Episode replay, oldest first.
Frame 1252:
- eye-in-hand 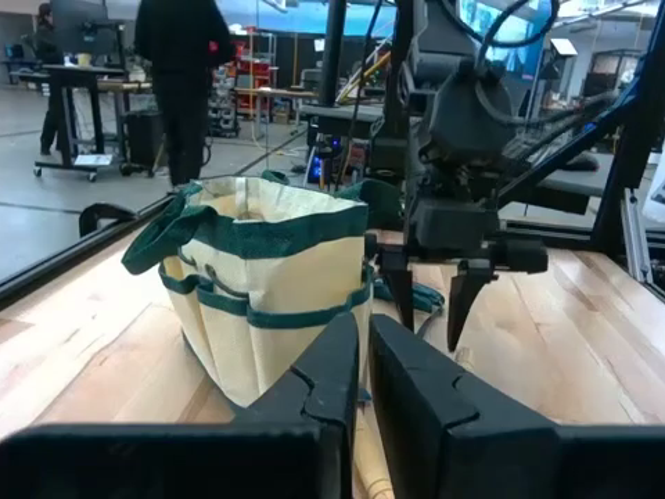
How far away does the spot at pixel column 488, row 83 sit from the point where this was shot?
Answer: 35.1 cm
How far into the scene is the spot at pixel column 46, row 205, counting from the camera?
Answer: 296.6 cm
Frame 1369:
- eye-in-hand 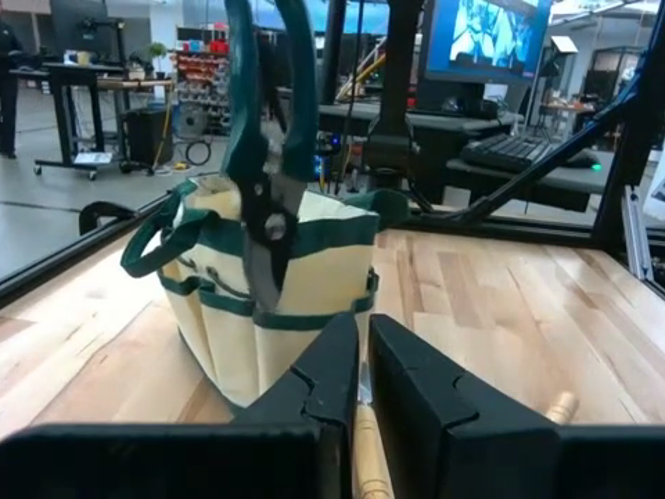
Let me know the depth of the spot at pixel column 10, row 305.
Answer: 44.1 cm
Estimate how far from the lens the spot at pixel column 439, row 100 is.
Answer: 126.1 cm
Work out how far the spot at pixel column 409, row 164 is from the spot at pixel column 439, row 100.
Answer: 64.0 cm
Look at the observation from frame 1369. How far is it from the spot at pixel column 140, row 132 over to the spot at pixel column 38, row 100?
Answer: 272.3 cm
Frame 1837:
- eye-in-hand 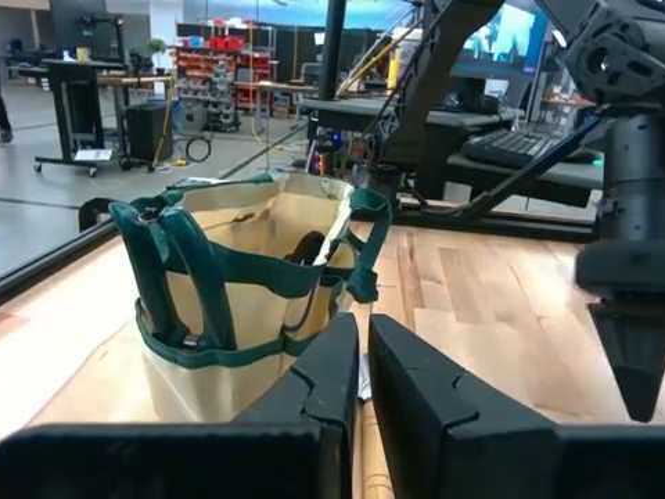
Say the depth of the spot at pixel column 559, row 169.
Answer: 97.1 cm
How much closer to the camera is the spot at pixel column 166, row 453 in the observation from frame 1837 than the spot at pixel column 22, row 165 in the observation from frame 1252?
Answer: 377.4 cm
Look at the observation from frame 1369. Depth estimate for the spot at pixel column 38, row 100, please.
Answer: 526.5 cm
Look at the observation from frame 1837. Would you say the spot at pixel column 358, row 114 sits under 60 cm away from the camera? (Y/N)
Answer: N
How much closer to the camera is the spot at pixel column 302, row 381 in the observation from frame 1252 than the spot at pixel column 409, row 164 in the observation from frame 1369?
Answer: 64.4 cm
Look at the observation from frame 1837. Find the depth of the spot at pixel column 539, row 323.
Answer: 49.3 cm
